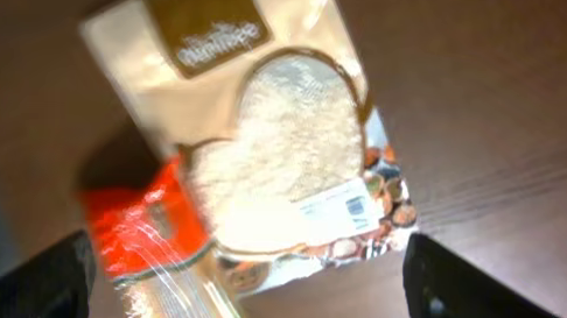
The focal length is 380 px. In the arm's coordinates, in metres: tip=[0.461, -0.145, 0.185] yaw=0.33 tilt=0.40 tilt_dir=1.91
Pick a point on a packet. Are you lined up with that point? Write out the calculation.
Packet: pixel (225, 55)
Spot straight below the gripper: (251, 158)
Offset right in the image ~ -0.018 m
Offset up in the image ~ 0.068 m
Image right, in the arm's axes = (cos(yaw), sin(yaw)) = (cos(0.33), sin(0.33)) = (0.946, 0.324)
Image up, in the arm's axes = (-sin(yaw), cos(yaw)) = (-0.324, 0.946)
Move = offset right * image right + offset up * image up = -0.018 * (0.946, 0.324) + 0.068 * (-0.324, 0.946) = (-0.039, 0.058) m
Goal = tip + move = (0.461, -0.145) + (-0.039, 0.058) = (0.422, -0.087) m
Length of the move = sqrt((-0.039)**2 + 0.058**2) = 0.070 m
Lined up (within 0.02 m)? 0.070 >= 0.02, so no
